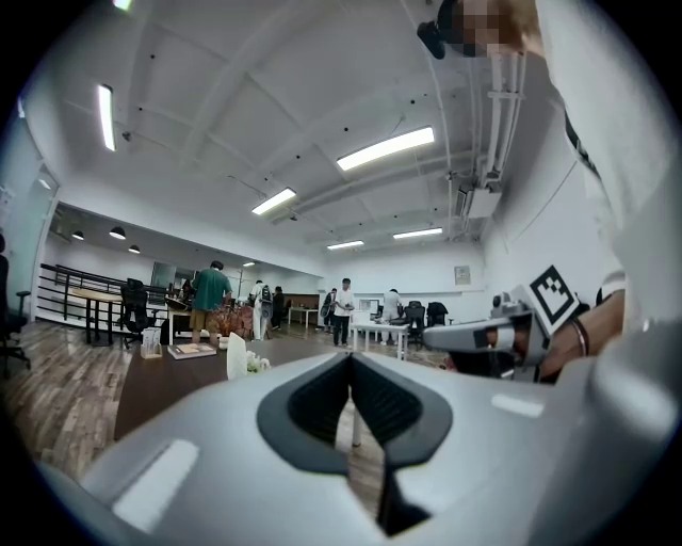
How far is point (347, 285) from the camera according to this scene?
3.725 metres

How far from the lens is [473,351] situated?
0.137 m

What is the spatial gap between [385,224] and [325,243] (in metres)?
2.203

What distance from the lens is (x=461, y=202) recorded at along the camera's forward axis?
2.456 metres

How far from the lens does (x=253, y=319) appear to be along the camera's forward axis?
3458 mm

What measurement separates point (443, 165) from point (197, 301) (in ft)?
15.379

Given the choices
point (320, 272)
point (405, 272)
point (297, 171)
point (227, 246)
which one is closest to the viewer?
point (297, 171)

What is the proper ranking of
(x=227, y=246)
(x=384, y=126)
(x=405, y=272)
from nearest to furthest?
(x=384, y=126) < (x=227, y=246) < (x=405, y=272)

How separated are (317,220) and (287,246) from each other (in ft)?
4.460

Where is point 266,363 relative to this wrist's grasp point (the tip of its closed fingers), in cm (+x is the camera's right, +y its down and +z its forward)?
(-34.2, 33.6, 49.4)

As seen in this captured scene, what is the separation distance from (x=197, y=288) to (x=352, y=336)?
4220mm

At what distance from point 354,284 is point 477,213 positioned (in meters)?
4.159

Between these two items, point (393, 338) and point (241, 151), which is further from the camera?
point (393, 338)

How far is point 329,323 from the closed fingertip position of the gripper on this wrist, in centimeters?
541.1

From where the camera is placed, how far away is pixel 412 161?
2442 millimetres

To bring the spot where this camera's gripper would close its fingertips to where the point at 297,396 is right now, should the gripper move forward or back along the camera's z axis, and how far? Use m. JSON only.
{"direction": "back", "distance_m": 0.049}

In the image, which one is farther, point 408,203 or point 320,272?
point 320,272

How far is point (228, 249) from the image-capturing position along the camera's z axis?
3.447 metres

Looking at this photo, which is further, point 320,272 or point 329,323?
point 320,272

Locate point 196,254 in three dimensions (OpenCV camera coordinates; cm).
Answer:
(-549.8, -70.4, 473.4)

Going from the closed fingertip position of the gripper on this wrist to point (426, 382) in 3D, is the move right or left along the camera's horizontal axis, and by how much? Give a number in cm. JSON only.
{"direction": "right", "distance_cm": 2.9}

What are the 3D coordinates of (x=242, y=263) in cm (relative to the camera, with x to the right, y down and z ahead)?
(-404.3, -36.9, 576.4)

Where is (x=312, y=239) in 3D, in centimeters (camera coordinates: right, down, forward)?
(-111.8, -120.2, 557.7)

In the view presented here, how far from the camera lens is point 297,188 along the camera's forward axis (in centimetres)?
338.4

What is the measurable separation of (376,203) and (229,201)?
3.736 meters

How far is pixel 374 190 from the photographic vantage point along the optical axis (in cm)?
298.8

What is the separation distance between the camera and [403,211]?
12.910 feet
